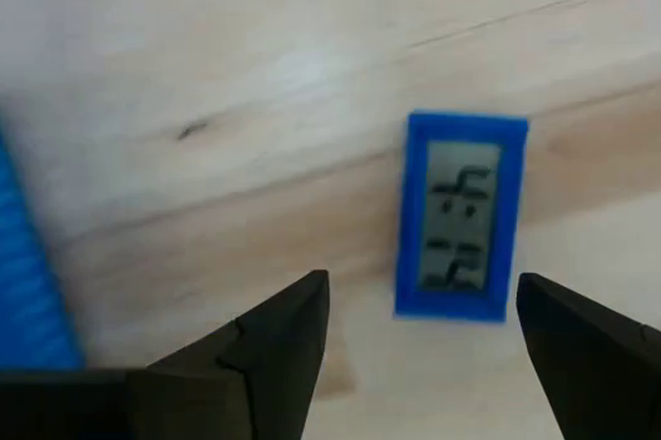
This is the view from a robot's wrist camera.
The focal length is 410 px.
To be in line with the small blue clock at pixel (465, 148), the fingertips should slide 1.3 centimetres to the right.
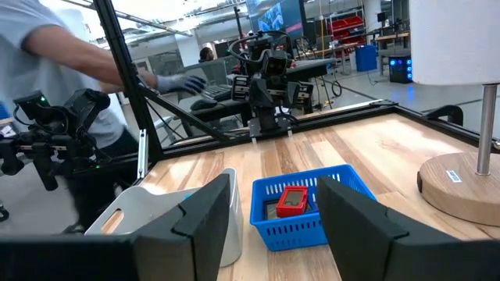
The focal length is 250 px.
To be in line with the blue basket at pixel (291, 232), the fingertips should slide 4.0 centimetres to the right.
